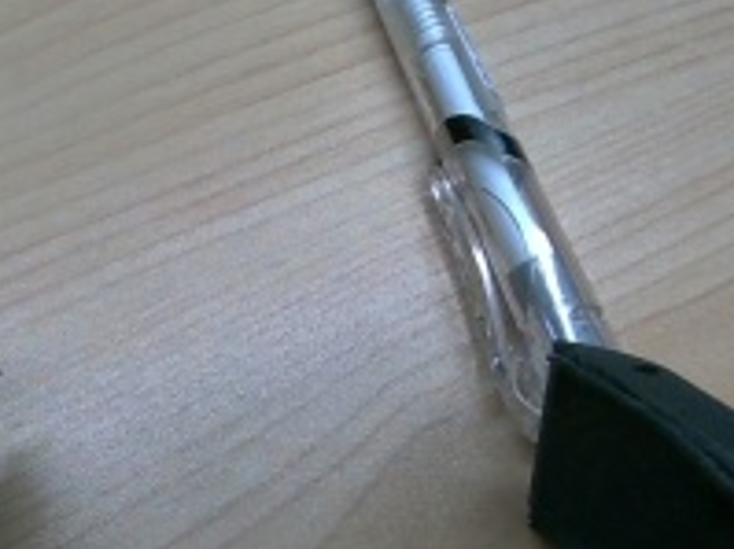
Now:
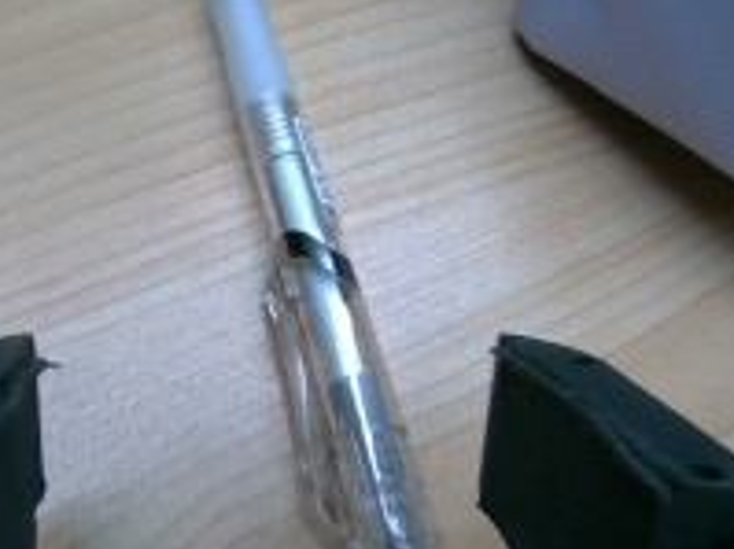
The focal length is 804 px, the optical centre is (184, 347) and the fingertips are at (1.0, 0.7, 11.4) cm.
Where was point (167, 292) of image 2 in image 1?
[319, 189]
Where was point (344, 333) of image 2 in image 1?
[524, 217]
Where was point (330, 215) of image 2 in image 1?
[494, 99]
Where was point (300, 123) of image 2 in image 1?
[454, 10]
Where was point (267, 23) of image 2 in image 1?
out of view
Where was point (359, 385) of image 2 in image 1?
[551, 265]
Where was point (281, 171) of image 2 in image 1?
[435, 60]
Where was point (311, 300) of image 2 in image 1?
[479, 188]
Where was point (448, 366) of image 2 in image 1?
[656, 241]
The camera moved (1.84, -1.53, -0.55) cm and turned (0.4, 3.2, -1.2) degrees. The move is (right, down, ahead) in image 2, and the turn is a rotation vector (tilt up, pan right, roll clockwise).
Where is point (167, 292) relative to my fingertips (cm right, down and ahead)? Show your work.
In image 1: (319, 189)
Lens distortion: small
Without the rotation = (319, 189) rotated by (-0.4, -3.2, 1.2) degrees = (276, 198)
Disparity in x = 276 − 167 = 109 px
Pixels from centre = 276 − 184 = 92 px
Depth = (focal length × move right − pixels from centre × move ahead) ÷ disparity = (804 × 1.84 − 92 × (-0.55)) ÷ 109 = (1479.36 − (-50.6)) ÷ 109 = 1529.96 ÷ 109 = 14.0 cm
Right of the camera = (x − centre x) × depth ÷ focal length = (167 − 184) × 14.0 ÷ 804 = -0.3 cm
Down from the camera = (y − centre y) × depth ÷ focal length = (292 − 347) × 14.0 ÷ 804 = -1.0 cm
Offset = (right, down, depth) − fingertips = (-0.3, -1.0, 14.0) − (1.0, 0.7, 11.4) = (-1.3, -1.7, 2.6) cm
Would closing now pinch that exact spot? no
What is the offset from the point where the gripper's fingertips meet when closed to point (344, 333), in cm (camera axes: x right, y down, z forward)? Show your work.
In image 1: (524, 217)
Lens distortion: small
Without the rotation = (524, 217) rotated by (-0.4, -3.2, 1.2) degrees = (474, 232)
Disparity in x = 474 − 344 = 130 px
Pixels from centre = 474 − 184 = 290 px
Depth = (focal length × move right − pixels from centre × move ahead) ÷ disparity = (804 × 1.84 − 290 × (-0.55)) ÷ 130 = (1479.36 − (-159.5)) ÷ 130 = 1638.86 ÷ 130 = 12.6 cm
Right of the camera = (x − centre x) × depth ÷ focal length = (344 − 184) × 12.6 ÷ 804 = 2.5 cm
Down from the camera = (y − centre y) × depth ÷ focal length = (333 − 347) × 12.6 ÷ 804 = -0.2 cm
Offset = (right, down, depth) − fingertips = (2.5, -0.2, 12.6) − (1.0, 0.7, 11.4) = (1.5, -0.9, 1.2) cm
Would closing now pinch that exact spot? maybe
